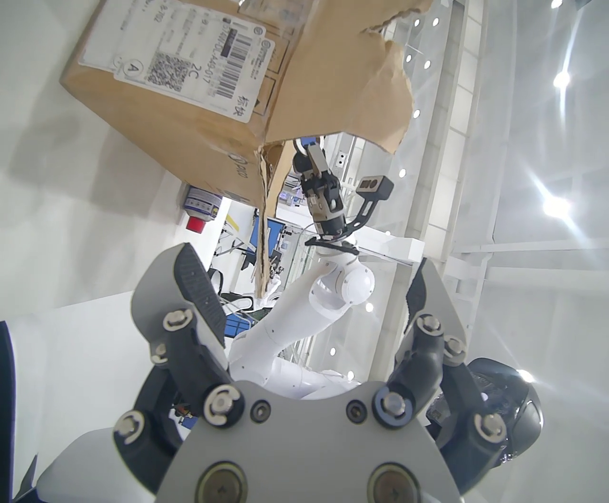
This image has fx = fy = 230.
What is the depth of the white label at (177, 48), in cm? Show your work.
True size ≈ 10.8 cm
Edges: (127, 31), (263, 78)
Size in the image = √((263 − 127)² + (78 − 31)²) = 144 px
Distance = focal length × true size ÷ size in the image = 230 × 10.8 ÷ 144 = 17.2 cm
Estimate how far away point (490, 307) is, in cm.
433.4
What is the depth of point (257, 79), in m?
0.171
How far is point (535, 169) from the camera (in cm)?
383.5
